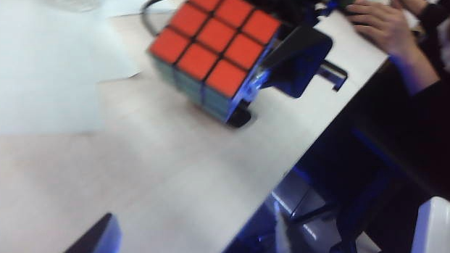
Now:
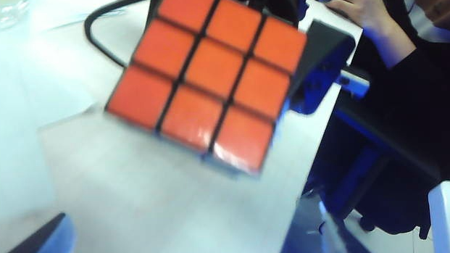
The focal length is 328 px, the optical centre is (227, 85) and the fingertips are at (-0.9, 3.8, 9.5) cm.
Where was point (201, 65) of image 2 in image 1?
[208, 31]
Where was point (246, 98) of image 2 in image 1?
[232, 55]
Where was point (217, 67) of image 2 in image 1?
[217, 34]
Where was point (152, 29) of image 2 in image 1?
[182, 8]
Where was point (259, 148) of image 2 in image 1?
[235, 85]
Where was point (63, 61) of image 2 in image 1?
[123, 40]
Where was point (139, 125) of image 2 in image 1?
[164, 61]
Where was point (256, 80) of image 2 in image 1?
[241, 45]
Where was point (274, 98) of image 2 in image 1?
[250, 58]
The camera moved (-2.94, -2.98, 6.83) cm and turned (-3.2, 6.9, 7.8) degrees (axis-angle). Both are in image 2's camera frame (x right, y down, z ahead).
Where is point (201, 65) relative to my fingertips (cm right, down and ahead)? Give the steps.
Same point in image 1: (208, 31)
Lens distortion: small
With the camera's turn undone = (208, 31) rotated by (3.2, -6.9, -7.8) degrees = (159, 17)
Disparity in y = 17 - 65 = -48 px
Pixels from centre = 17 - 85 = -68 px
Depth = (focal length * move down - pixels from centre * move ahead) / disparity = (328 * (-2.98) - (-68) * 6.83) / (-48) = (-977.44 - (-464.44)) / (-48) = -513 / (-48) = 10.7 cm
Right of the camera = (x - centre x) * depth / focal length = (201 - 227) * 10.7 / 328 = -0.8 cm
Down from the camera = (y - centre y) * depth / focal length = (65 - 85) * 10.7 / 328 = -0.7 cm
From the fingertips = (right, down, depth) - fingertips = (-0.8, -0.7, 10.7) - (-0.9, 3.8, 9.5) = (0.1, -4.5, 1.2) cm
Would closing now pinch that exact spot? no
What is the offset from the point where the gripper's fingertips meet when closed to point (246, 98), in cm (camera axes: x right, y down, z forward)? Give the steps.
Same point in image 1: (232, 55)
Lens distortion: small
With the camera's turn undone = (232, 55) rotated by (3.2, -6.9, -7.8) degrees = (187, 39)
Disparity in x = 187 - 246 = -59 px
Pixels from centre = 187 - 227 = -40 px
Depth = (focal length * move right - pixels from centre * move ahead) / disparity = (328 * (-2.94) - (-40) * 6.83) / (-59) = (-964.32 - (-273.2)) / (-59) = -691.12 / (-59) = 11.7 cm
Right of the camera = (x - centre x) * depth / focal length = (246 - 227) * 11.7 / 328 = 0.7 cm
Down from the camera = (y - centre y) * depth / focal length = (98 - 85) * 11.7 / 328 = 0.5 cm
From the fingertips = (right, down, depth) - fingertips = (0.7, 0.5, 11.7) - (-0.9, 3.8, 9.5) = (1.6, -3.3, 2.2) cm
Would closing now pinch that exact spot? no
